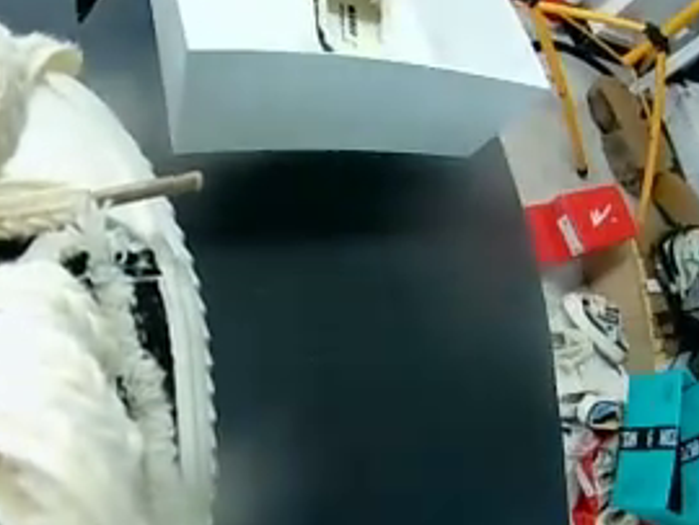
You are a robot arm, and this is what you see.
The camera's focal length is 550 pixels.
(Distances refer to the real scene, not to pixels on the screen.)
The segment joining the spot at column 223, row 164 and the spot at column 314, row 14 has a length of 7.0 in.
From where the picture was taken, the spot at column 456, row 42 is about 20.9 in away.
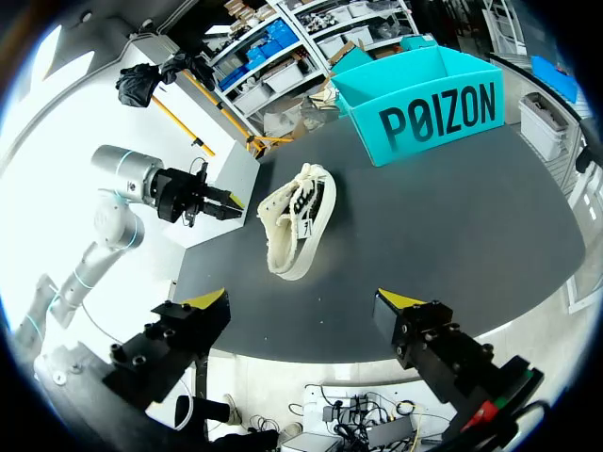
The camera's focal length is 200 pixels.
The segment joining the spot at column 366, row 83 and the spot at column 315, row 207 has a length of 17.2 in.
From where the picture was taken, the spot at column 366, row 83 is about 18.4 in away.
